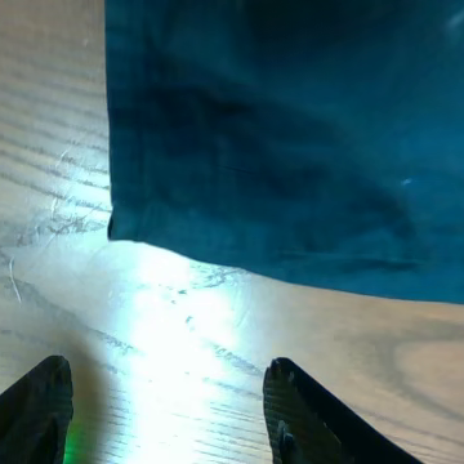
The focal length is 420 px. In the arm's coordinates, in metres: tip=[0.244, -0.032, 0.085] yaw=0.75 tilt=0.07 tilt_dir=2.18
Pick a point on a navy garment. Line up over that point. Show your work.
Navy garment: at (347, 130)
Going straight down, the gripper lands at: (168, 227)
Gap right in the image ≈ 0.071 m
Gap up in the image ≈ 0.043 m
Image right, in the arm's axes = (cos(yaw), sin(yaw)) = (cos(0.75), sin(0.75)) = (0.732, 0.682)
Image up, in the arm's axes = (-sin(yaw), cos(yaw)) = (-0.682, 0.732)
Move = gap right × image right + gap up × image up = 0.071 × (0.732, 0.682) + 0.043 × (-0.682, 0.732) = (0.023, 0.080) m
Goal = tip + move = (0.244, -0.032) + (0.023, 0.080) = (0.267, 0.048) m
Length of the move = √(0.023² + 0.080²) = 0.083 m
Already lined up (within 0.02 m)? 0.083 ≥ 0.02, so no
